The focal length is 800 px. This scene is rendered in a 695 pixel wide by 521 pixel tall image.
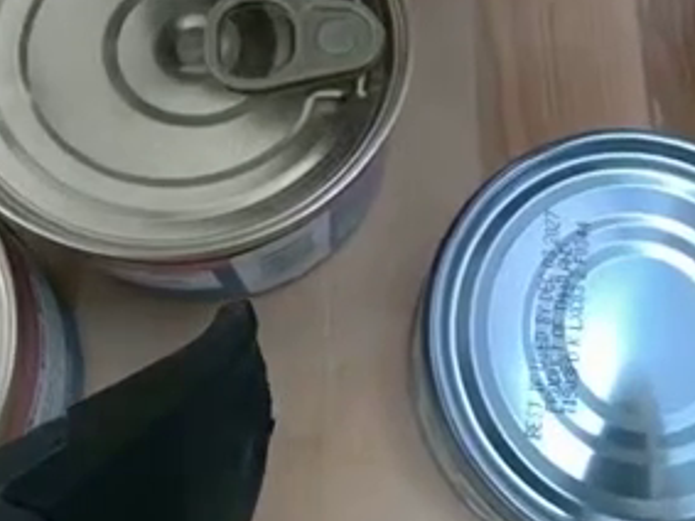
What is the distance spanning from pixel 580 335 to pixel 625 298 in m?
0.01

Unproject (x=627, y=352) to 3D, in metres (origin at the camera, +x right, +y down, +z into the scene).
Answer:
(0.052, 0.017, 0.142)

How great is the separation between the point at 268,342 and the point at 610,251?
0.07 metres

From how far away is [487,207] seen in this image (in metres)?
0.15

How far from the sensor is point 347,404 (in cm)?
17.2

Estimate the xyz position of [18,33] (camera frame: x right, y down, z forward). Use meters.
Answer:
(-0.058, -0.041, 0.150)

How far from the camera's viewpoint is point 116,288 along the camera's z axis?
0.18 m

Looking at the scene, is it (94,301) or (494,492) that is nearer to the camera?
(494,492)

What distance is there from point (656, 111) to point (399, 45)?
0.08m

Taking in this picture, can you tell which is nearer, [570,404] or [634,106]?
[570,404]

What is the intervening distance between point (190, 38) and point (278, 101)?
21 mm

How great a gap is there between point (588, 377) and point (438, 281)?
0.03 meters

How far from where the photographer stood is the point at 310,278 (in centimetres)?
18.0

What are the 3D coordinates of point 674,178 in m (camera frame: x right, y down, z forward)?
(0.065, -0.016, 0.151)

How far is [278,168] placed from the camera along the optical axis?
0.14 meters

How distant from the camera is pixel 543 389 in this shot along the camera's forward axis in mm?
140

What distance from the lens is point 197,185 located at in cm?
14.3

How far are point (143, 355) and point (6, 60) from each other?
0.211ft

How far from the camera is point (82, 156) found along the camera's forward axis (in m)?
0.14

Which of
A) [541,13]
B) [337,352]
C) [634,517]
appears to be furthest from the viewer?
[541,13]

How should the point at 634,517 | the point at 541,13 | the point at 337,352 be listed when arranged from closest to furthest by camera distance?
the point at 634,517 < the point at 337,352 < the point at 541,13

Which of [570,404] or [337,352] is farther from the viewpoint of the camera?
[337,352]

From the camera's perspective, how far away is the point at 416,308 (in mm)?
177
